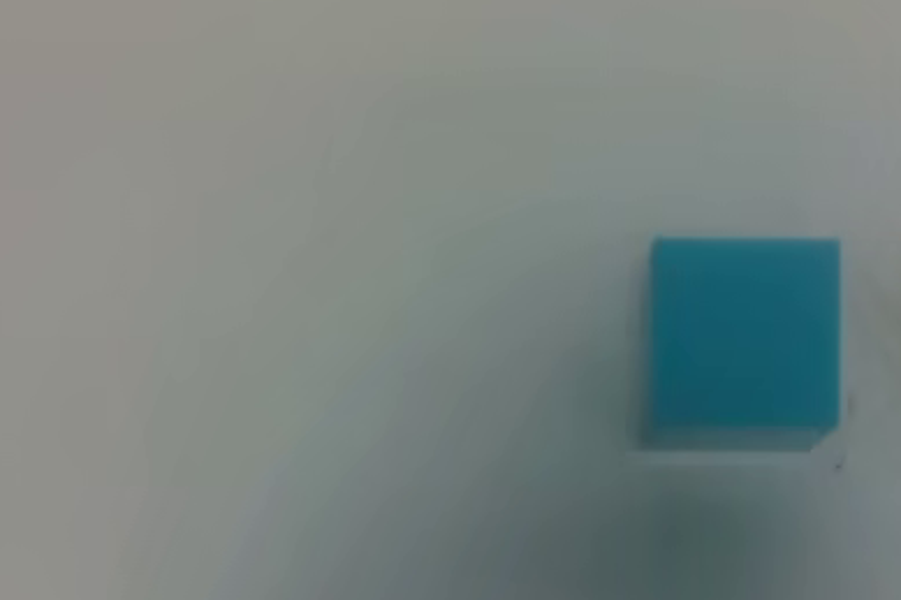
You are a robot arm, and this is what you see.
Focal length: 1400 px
Tell me the width of the blue cube seen at <744, 311> in the real world. (in centimetres) Format: JSON
Answer:
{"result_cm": 4.0}
How far does the blue cube seen at <744, 311> lie from the point of view of this shot? (in centimetres) Format: JSON
Answer:
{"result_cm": 29.5}
